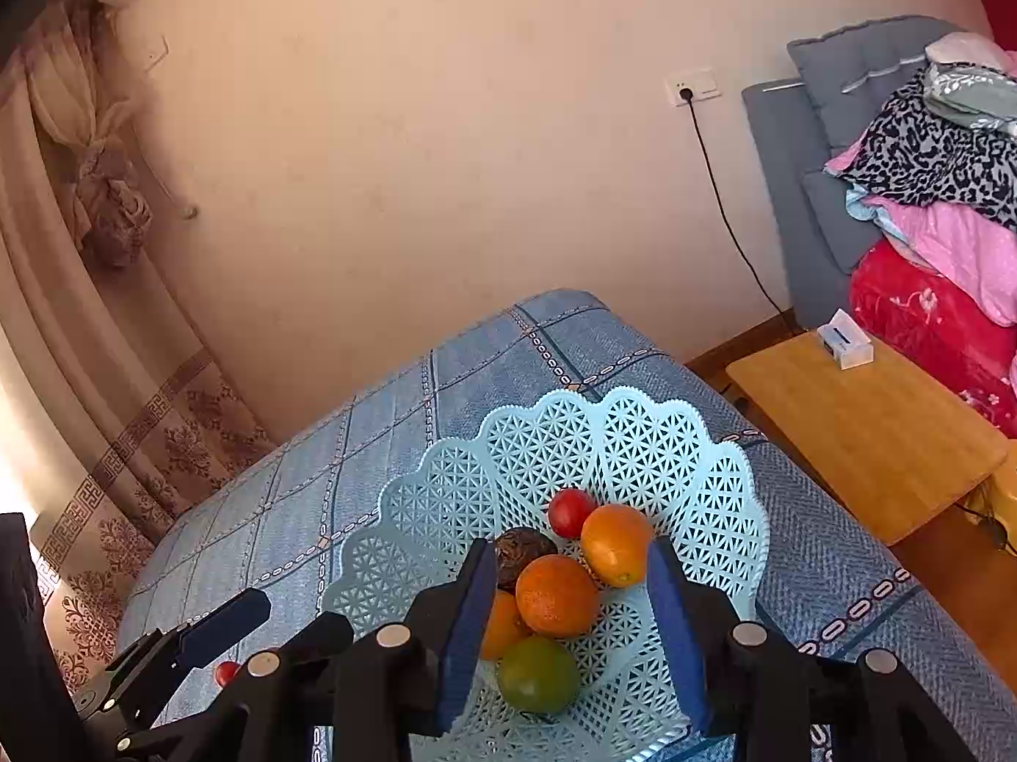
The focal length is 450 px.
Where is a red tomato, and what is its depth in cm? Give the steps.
Pixel: (568, 507)
Endpoints: (556, 532), (582, 489)
Span in pixels = √((582 − 556)² + (532 − 489)²) = 50 px
Physical span ≈ 2.7 cm
Distance = focal length × physical span ÷ span in pixels = 450 × 2.7 ÷ 50 = 24.3 cm
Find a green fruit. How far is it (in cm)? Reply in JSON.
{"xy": [536, 673], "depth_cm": 16.3}
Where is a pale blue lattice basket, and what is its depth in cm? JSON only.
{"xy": [625, 448], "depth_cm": 25.0}
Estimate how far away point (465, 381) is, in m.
0.441
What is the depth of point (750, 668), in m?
0.068
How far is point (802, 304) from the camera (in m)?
1.382
